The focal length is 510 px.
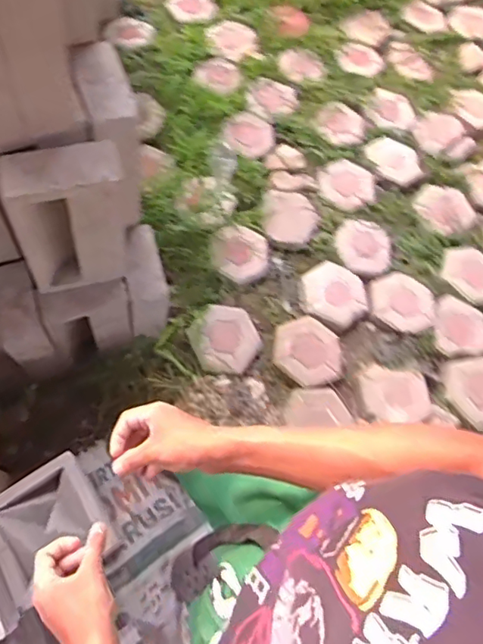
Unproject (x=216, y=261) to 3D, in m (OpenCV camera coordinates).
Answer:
(-0.084, -0.201, 1.635)

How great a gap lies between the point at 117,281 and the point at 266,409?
0.627m

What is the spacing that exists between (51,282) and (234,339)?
630 millimetres

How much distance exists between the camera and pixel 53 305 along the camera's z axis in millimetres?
1116

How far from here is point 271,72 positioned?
188.1 centimetres

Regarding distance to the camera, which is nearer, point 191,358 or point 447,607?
point 447,607

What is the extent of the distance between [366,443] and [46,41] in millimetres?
657

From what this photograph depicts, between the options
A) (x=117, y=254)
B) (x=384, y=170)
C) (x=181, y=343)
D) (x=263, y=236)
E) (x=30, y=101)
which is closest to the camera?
(x=30, y=101)

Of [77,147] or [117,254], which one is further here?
[117,254]

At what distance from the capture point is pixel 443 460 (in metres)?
0.461

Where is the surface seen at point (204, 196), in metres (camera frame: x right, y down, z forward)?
(-0.113, -0.383, 1.500)

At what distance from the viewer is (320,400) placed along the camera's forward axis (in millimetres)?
1565

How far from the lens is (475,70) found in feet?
6.849

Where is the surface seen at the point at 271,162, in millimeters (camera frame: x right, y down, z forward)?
(104, -575, 1781)

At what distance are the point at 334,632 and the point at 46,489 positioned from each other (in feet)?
2.940

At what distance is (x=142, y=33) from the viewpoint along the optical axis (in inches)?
71.23

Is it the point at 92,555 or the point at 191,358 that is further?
the point at 191,358

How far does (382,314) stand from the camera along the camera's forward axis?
5.537 feet

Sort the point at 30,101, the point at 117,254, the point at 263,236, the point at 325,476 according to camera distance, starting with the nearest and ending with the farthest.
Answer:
the point at 325,476 < the point at 30,101 < the point at 117,254 < the point at 263,236

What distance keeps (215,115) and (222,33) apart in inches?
16.23

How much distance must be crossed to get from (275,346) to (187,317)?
11.07 inches

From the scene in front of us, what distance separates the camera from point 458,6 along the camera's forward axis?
217.1cm

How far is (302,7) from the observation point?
1.979 m
